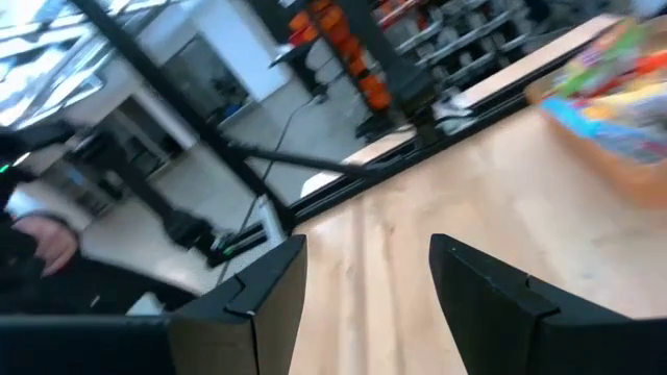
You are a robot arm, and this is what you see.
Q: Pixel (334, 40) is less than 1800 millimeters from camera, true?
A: No.
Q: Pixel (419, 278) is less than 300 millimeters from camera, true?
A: No.
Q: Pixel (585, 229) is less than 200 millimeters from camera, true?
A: No.
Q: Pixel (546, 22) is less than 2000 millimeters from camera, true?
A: No.
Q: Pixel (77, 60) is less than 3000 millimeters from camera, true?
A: No.
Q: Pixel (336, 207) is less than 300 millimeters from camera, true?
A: No.
